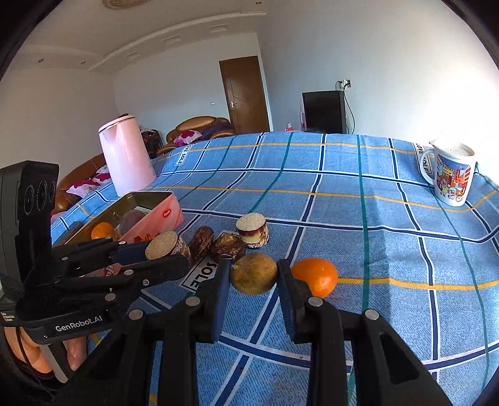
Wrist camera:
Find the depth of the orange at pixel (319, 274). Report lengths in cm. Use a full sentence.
The orange at pixel (319, 274) appears at a camera distance of 13.4 cm.

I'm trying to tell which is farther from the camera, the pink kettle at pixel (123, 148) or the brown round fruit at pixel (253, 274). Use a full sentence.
From the camera's viewpoint, the farther of the pink kettle at pixel (123, 148) and the brown round fruit at pixel (253, 274) is the pink kettle.

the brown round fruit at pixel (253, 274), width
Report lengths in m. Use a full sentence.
Edge to edge, the brown round fruit at pixel (253, 274) spans 0.027 m.

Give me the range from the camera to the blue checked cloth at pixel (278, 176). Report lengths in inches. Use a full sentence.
From the viewpoint of this photo, the blue checked cloth at pixel (278, 176) is 14.1 in away.

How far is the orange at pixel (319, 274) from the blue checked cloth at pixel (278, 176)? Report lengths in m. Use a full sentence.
The straight-line distance between the orange at pixel (319, 274) and the blue checked cloth at pixel (278, 176) is 0.254 m.

